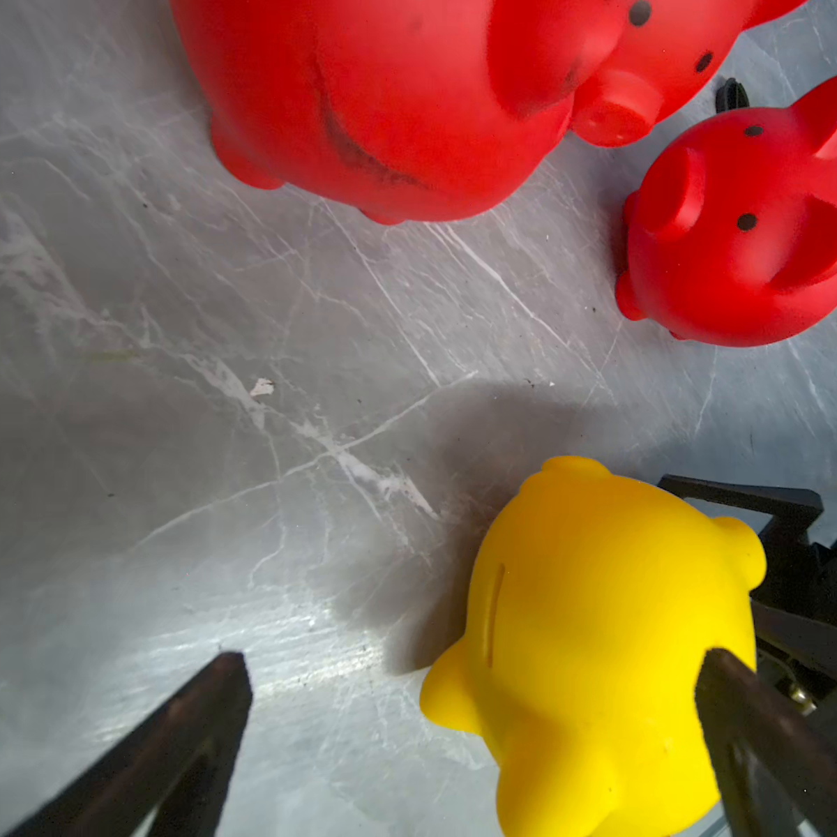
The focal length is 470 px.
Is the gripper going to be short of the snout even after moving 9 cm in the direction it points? yep
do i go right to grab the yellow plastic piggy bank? yep
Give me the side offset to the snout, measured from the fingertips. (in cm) right by 5.6
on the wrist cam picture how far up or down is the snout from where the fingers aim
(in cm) up by 10.6
